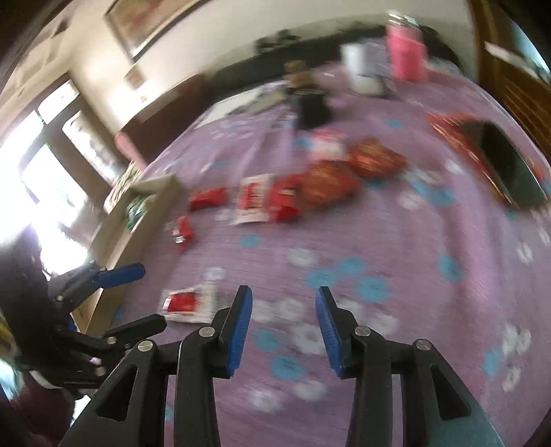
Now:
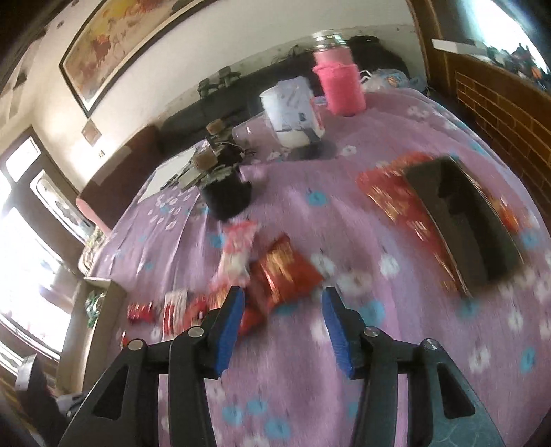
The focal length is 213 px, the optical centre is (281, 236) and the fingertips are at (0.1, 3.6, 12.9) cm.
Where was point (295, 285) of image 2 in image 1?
[393, 164]
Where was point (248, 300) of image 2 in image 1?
[343, 176]
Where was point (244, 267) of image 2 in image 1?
[340, 154]
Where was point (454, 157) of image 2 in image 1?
[498, 126]
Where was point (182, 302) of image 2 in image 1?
[265, 183]
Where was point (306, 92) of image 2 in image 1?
[384, 51]
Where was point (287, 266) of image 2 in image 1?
[384, 151]
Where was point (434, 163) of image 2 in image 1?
[483, 124]
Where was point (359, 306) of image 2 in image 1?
[433, 190]
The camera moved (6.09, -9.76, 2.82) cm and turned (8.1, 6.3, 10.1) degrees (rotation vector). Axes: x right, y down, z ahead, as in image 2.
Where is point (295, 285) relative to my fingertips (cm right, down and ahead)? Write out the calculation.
Match in image 1: (393, 164)
Lens distortion: too large to triangulate
Estimated depth ≈ 16.8 cm
Right of the camera = (x - centre x) · depth / focal length = (295 - 281) · 16.8 / 213 = 1.1 cm
Down from the camera = (y - centre y) · depth / focal length = (285 - 236) · 16.8 / 213 = 3.9 cm
From the fingertips = (right, down, depth) - fingertips = (1.1, 3.9, 16.8) - (0.1, 3.6, 12.9) = (1.0, 0.3, 3.9) cm
Between the fingers? no
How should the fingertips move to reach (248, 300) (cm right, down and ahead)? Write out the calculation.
Match in image 1: (343, 176)
Lens distortion: too large to triangulate
Estimated depth ≈ 17.8 cm
Right of the camera ≈ -2.9 cm
Down from the camera ≈ 5.6 cm
From the fingertips = (right, down, depth) - fingertips = (-2.9, 5.6, 17.8) - (0.1, 3.6, 12.9) = (-3.0, 2.0, 4.9) cm
Between the fingers? no
